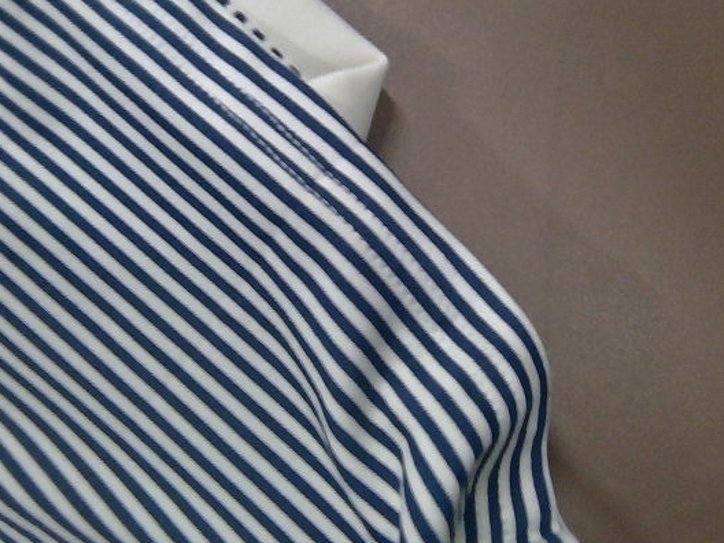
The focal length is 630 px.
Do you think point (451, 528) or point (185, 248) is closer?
point (451, 528)

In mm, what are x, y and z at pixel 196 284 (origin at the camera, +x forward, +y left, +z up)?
(170, 45, -4)

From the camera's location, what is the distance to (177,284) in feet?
0.559

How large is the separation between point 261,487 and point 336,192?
3.10 inches

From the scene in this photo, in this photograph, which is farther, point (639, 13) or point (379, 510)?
point (639, 13)

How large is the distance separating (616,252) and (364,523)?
0.101 metres

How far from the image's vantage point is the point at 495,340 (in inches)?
6.20

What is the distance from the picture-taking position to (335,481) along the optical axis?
0.165 m

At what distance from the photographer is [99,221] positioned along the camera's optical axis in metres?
0.170

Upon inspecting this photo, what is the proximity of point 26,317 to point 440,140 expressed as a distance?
0.407 feet

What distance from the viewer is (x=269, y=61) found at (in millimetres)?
171

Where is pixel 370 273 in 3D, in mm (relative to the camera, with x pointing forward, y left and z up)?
(159, -2, -1)

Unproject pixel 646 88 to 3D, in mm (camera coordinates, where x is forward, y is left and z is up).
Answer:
(184, -82, 53)

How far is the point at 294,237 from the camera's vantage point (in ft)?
0.535

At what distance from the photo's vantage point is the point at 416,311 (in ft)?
0.527

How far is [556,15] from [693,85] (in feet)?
0.145

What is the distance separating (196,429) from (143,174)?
0.231 feet

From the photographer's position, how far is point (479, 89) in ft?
0.598

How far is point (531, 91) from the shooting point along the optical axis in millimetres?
183

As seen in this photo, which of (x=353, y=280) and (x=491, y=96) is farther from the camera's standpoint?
(x=491, y=96)

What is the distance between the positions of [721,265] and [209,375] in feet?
0.480
